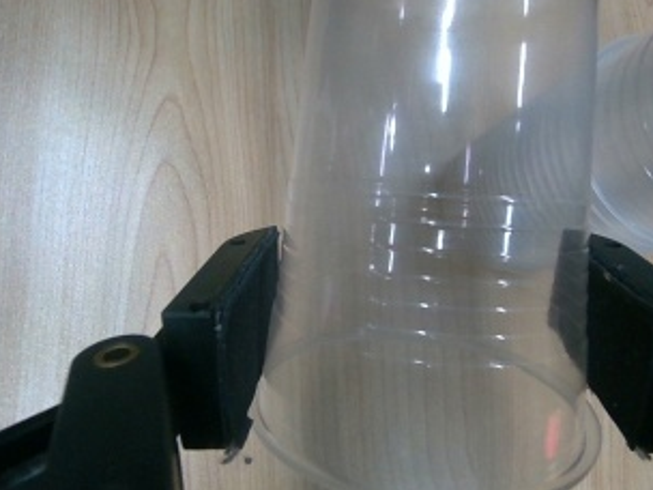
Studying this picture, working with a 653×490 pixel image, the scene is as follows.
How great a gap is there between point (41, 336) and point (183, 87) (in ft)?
0.37

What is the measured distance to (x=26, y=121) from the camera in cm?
18.9

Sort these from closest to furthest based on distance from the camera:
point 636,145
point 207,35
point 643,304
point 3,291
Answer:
point 643,304
point 636,145
point 3,291
point 207,35

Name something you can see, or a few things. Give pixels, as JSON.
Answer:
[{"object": "single clear plastic cup", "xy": [443, 145]}]

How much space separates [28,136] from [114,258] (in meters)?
0.06

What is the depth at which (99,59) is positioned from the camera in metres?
0.20

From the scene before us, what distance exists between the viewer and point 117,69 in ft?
0.66

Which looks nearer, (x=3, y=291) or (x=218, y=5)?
(x=3, y=291)

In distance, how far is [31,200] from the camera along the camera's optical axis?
18.5 cm

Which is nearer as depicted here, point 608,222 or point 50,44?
point 608,222

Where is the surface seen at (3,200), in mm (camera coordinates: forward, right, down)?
(184, -119, -16)

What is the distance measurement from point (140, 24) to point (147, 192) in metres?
0.07

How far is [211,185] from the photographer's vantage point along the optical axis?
0.655 feet

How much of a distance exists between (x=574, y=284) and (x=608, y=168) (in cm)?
7.3

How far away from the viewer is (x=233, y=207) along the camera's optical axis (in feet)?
0.66

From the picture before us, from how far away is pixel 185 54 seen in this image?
207 millimetres

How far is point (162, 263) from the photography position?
19.1 cm

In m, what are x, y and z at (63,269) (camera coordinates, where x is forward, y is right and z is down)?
(0.184, -0.098, 0.009)
